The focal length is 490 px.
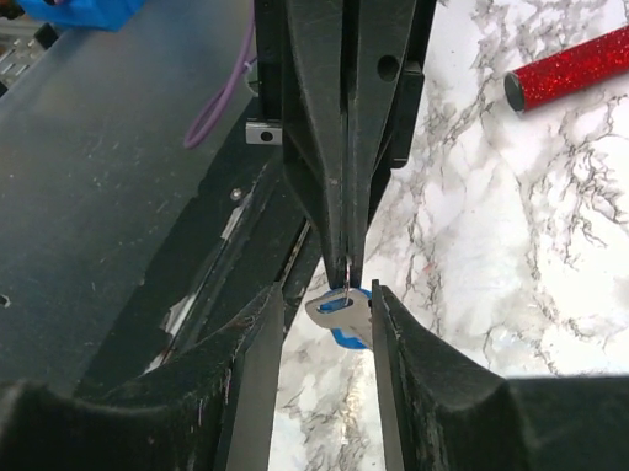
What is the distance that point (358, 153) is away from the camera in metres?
0.174

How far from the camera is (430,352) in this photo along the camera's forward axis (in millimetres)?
92

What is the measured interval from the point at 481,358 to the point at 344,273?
0.678 ft

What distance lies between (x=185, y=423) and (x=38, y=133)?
662 millimetres

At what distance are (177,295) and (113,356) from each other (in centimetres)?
7.0

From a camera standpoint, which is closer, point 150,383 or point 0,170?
point 150,383

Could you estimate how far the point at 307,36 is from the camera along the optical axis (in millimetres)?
171

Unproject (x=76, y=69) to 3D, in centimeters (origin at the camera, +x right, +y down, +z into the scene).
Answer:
(-32.6, -22.9, 68.2)

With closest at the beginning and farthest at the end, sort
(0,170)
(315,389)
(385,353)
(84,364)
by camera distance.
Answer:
(385,353) → (315,389) → (84,364) → (0,170)

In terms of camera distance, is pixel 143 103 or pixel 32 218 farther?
pixel 143 103

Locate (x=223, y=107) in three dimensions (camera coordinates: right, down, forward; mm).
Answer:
(-103, -145, 555)

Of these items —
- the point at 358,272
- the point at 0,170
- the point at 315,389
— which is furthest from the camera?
the point at 0,170

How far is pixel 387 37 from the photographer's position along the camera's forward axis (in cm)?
17.1

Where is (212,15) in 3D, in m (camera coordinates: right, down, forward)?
(-0.141, -0.306, 0.676)

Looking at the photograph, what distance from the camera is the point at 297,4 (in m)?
0.168

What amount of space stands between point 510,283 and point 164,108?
1.435 feet

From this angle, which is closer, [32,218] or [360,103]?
[360,103]

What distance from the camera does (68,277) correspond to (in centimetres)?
47.2

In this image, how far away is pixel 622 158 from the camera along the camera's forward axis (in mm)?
394

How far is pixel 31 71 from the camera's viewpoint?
709mm

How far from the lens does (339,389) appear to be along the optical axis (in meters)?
0.349

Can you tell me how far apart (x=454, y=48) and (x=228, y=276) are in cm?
34.6

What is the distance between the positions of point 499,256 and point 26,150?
0.559 m
